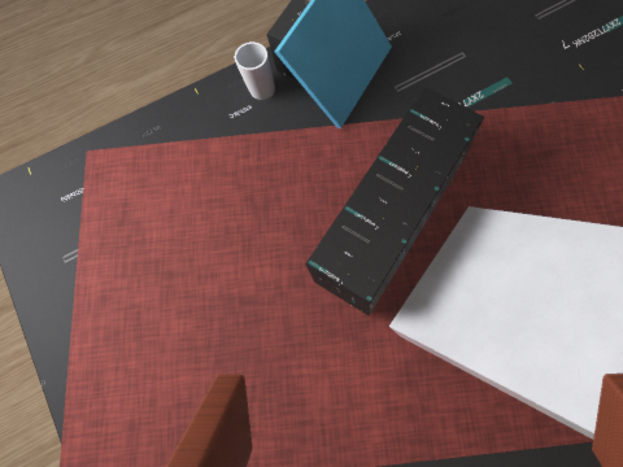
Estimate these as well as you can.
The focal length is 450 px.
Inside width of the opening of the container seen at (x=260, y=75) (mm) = 27 mm
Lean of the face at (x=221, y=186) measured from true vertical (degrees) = 90 deg
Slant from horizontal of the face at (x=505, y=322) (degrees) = 47 deg
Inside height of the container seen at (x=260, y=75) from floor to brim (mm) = 45 mm
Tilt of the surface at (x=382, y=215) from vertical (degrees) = 90 deg
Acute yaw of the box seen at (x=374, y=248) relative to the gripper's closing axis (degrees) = 58 deg
